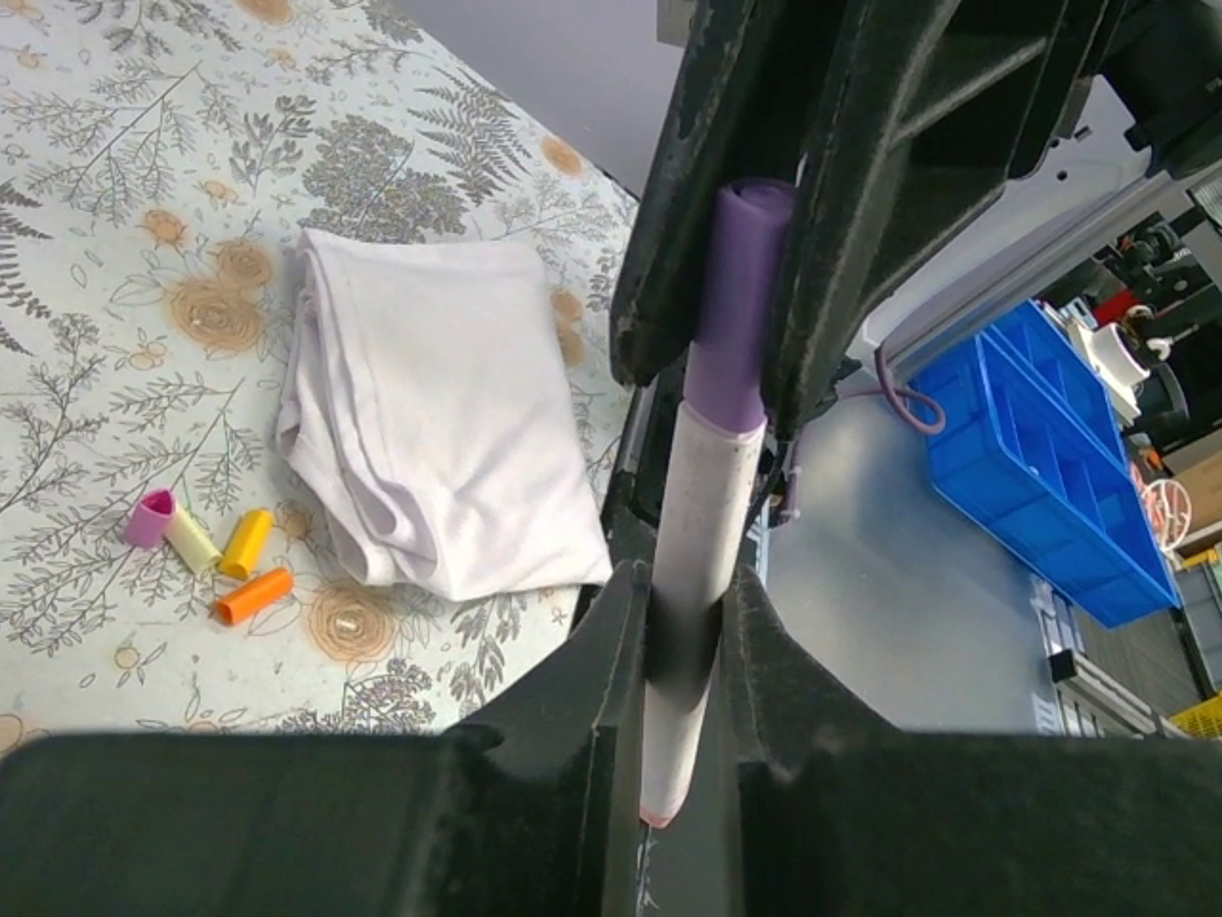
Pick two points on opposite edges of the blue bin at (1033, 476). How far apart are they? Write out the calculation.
Real span ≈ 37.8 cm
Opposite edges: (928, 368), (1175, 604)
Span in pixels = √((1175 − 928)² + (604 − 368)²) = 342 px
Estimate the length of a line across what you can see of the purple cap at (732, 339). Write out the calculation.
Real span ≈ 3.1 cm
Opposite edges: (721, 427), (755, 179)
Span in pixels = √((755 − 721)² + (427 − 179)²) = 250 px
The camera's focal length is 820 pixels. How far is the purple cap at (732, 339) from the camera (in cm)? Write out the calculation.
Depth = focal length × real span ÷ span in pixels = 820 × 3.1 ÷ 250 = 10.2 cm
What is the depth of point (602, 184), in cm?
71.9
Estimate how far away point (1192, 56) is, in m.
0.404
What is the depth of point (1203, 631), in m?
3.640
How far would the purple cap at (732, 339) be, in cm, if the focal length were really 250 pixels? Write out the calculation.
Depth = focal length × real span ÷ span in pixels = 250 × 3.1 ÷ 250 = 3.1 cm
